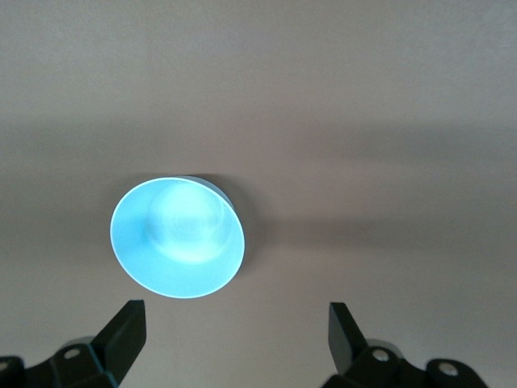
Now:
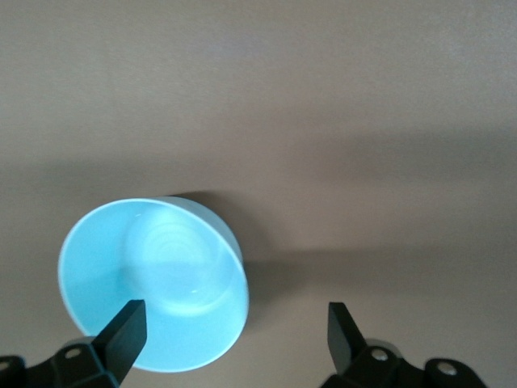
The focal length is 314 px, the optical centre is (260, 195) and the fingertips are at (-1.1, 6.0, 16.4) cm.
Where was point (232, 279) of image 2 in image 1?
[229, 238]
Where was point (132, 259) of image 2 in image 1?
[154, 220]
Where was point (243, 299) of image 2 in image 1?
[237, 253]
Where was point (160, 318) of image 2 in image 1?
[172, 264]
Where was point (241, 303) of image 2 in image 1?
[235, 256]
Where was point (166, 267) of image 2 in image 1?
[180, 227]
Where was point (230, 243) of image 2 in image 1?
[234, 212]
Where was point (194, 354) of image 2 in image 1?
[197, 288]
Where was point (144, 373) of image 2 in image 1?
[155, 296]
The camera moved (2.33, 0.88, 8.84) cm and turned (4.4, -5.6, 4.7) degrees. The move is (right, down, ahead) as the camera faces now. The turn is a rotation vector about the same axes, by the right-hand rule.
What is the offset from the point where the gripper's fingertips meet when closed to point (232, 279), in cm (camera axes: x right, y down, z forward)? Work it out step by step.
In image 1: (229, 238)
Lens distortion: small
Corrected for the turn = (229, 238) rotated by (-4.4, 5.6, -4.7) degrees = (264, 264)
Parallax in x = 264 - 232 = 32 px
Pixels from centre = 264 - 260 = 4 px
Depth = (focal length * move right - pixels from centre * move ahead) / parallax = (314 * 2.33 - 4 * 8.84) / 32 = (731.62 - 35.36) / 32 = 696.26 / 32 = 21.8 cm
Right of the camera = (x - centre x) * depth / focal length = (232 - 260) * 21.8 / 314 = -1.9 cm
Down from the camera = (y - centre y) * depth / focal length = (279 - 195) * 21.8 / 314 = 5.8 cm
From the fingertips = (right, down, depth) - fingertips = (-1.9, 5.8, 21.8) - (-1.1, 6.0, 16.4) = (-0.8, -0.2, 5.4) cm
Would the fingertips close on that exact spot? no
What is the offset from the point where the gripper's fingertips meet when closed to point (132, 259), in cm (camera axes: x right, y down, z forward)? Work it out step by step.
In image 1: (154, 220)
Lens distortion: small
Corrected for the turn = (154, 220) rotated by (-4.4, 5.6, -4.7) degrees = (190, 251)
Parallax in x = 190 - 132 = 58 px
Pixels from centre = 190 - 260 = -70 px
Depth = (focal length * move right - pixels from centre * move ahead) / parallax = (314 * 2.33 - (-70) * 8.84) / 58 = (731.62 - (-618.8)) / 58 = 1350.42 / 58 = 23.3 cm
Right of the camera = (x - centre x) * depth / focal length = (132 - 260) * 23.3 / 314 = -9.5 cm
Down from the camera = (y - centre y) * depth / focal length = (259 - 195) * 23.3 / 314 = 4.7 cm
From the fingertips = (right, down, depth) - fingertips = (-9.5, 4.7, 23.3) - (-1.1, 6.0, 16.4) = (-8.4, -1.3, 6.9) cm
Would the fingertips close on that exact spot? no
